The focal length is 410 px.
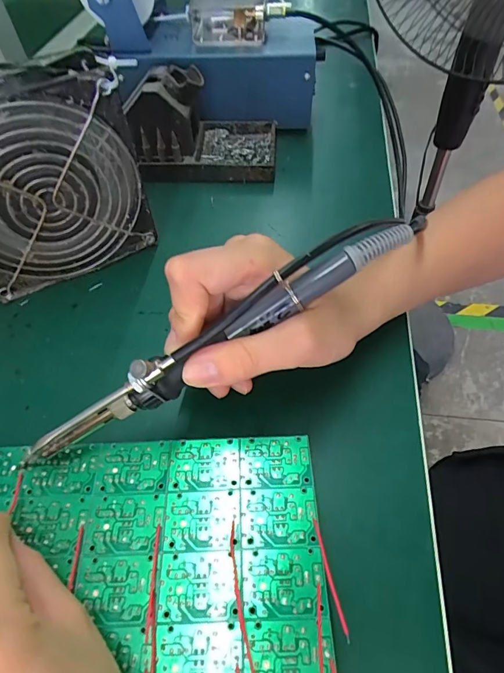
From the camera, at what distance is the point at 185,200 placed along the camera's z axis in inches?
13.58

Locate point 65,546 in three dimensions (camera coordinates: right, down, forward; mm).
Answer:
(-82, 93, 182)

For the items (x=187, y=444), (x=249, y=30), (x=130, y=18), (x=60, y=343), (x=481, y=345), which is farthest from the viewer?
(x=481, y=345)

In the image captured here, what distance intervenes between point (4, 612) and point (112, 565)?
2.54 inches

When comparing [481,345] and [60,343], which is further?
[481,345]

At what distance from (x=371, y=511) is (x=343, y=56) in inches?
20.30

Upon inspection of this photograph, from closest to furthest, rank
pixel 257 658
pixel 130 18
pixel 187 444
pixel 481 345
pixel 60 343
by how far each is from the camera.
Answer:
pixel 257 658 → pixel 187 444 → pixel 60 343 → pixel 130 18 → pixel 481 345

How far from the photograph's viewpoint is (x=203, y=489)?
19.6 centimetres

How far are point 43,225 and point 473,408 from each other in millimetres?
1065

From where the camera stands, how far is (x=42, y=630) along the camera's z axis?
0.125 m

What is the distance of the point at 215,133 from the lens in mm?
395

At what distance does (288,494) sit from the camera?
193 mm

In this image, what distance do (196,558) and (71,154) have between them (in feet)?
0.736

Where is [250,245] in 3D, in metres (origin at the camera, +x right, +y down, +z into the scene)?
(-0.001, -0.040, 0.181)

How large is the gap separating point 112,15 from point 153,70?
5.4 cm

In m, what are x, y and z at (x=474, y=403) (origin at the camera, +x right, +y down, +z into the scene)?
(0.562, 0.168, 1.040)

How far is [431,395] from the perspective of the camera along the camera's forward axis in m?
1.062

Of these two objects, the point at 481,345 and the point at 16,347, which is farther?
the point at 481,345

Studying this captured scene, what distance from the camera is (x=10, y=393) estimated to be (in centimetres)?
24.3

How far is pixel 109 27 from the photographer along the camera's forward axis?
347mm

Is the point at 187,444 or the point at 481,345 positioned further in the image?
the point at 481,345

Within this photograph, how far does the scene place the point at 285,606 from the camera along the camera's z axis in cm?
16.7

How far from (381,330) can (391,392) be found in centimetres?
3.6
